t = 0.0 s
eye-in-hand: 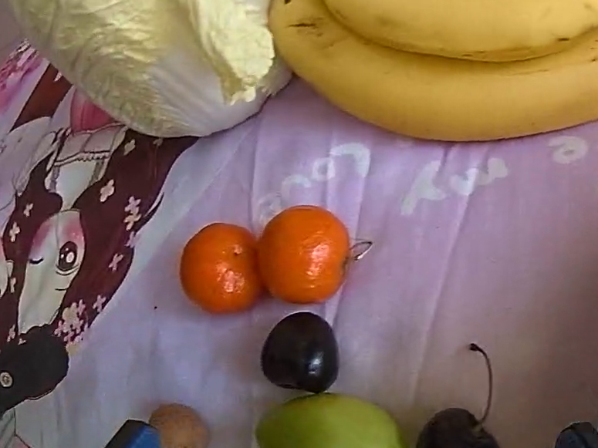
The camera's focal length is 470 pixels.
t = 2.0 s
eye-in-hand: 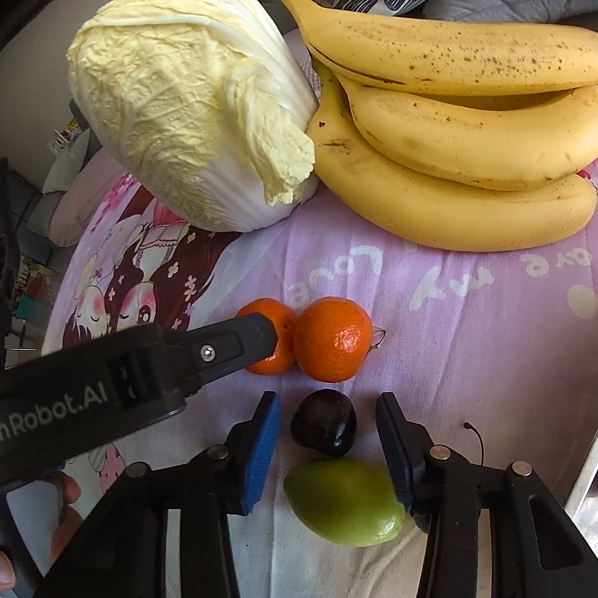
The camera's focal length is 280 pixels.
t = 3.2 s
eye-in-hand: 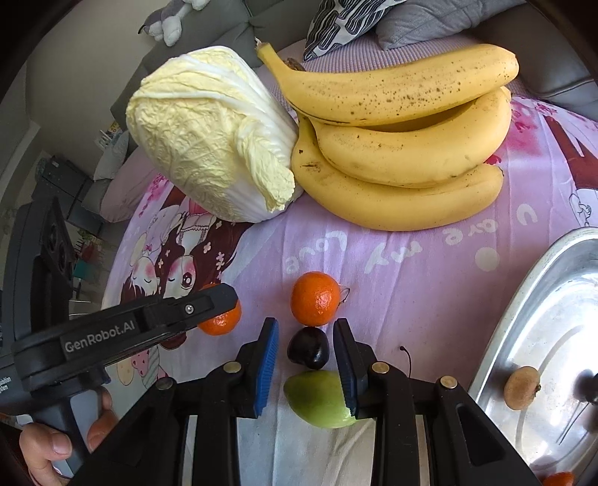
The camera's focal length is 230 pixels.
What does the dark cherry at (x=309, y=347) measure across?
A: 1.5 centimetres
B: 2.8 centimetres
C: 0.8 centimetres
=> B
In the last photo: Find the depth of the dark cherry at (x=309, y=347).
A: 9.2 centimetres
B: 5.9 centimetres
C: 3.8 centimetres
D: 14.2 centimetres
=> D
